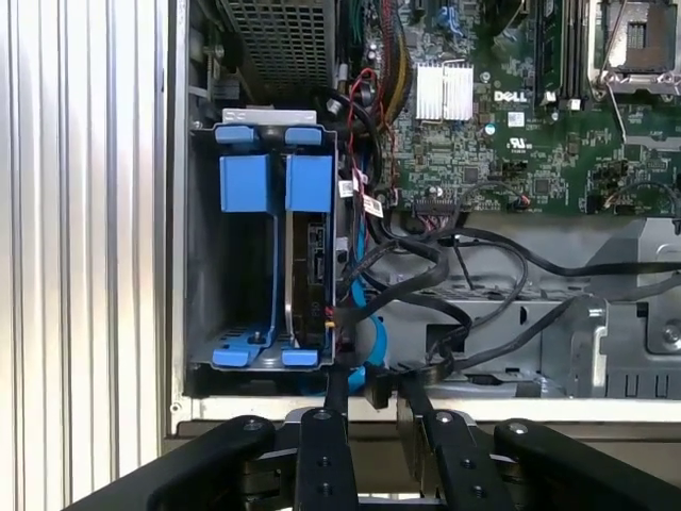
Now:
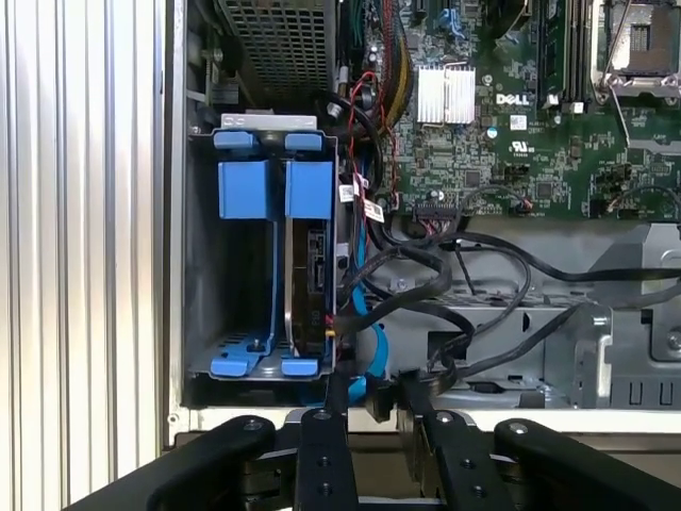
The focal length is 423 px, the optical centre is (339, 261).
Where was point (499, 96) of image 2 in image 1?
[497, 93]
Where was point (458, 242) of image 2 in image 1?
[456, 237]
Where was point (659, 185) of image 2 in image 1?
[655, 181]
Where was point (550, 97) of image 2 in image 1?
[547, 94]
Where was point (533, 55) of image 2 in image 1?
[531, 53]
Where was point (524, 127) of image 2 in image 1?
[521, 123]
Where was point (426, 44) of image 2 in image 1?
[424, 41]
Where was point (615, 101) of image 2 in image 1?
[612, 98]
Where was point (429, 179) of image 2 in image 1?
[427, 175]
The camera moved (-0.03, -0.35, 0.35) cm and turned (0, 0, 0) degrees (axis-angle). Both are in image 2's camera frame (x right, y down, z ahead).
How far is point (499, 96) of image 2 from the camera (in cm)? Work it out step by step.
In image 1: (497, 93)
Lens distortion: small
With the camera's turn undone = (497, 93) rotated by (0, 0, 0) degrees = (497, 93)
Shift in y = 93 - 96 = -3 px, too small to triangulate
Depth ≈ 32.9 cm
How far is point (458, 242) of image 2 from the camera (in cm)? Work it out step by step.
In image 1: (456, 237)
Lens distortion: small
With the camera's turn undone = (456, 237) rotated by (0, 0, 0) degrees = (456, 237)
Shift in y = 237 - 242 = -5 px, too small to triangulate
Depth ≈ 32.9 cm
